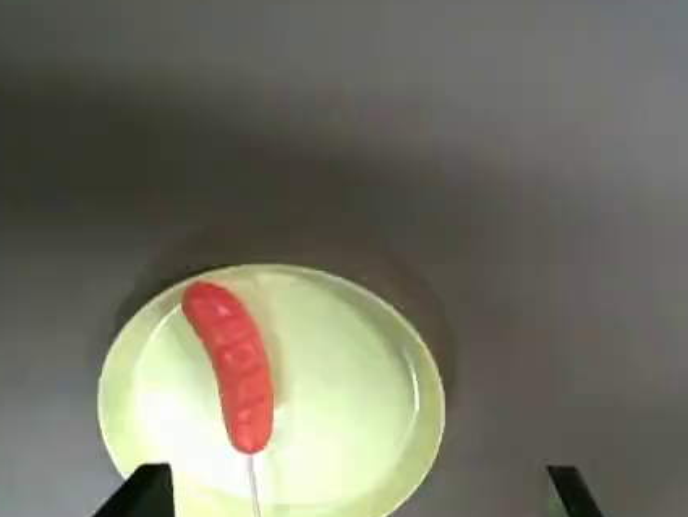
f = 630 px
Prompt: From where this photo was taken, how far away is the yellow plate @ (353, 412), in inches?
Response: Approximately 14.4 inches.

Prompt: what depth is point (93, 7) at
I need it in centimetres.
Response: Approximately 29.0 centimetres.

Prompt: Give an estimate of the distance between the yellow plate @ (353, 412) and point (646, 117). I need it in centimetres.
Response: Approximately 22.5 centimetres.

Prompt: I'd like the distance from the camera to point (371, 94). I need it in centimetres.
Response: Approximately 30.1 centimetres.

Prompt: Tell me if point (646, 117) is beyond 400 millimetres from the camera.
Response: No.

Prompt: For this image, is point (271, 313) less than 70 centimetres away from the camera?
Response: Yes.

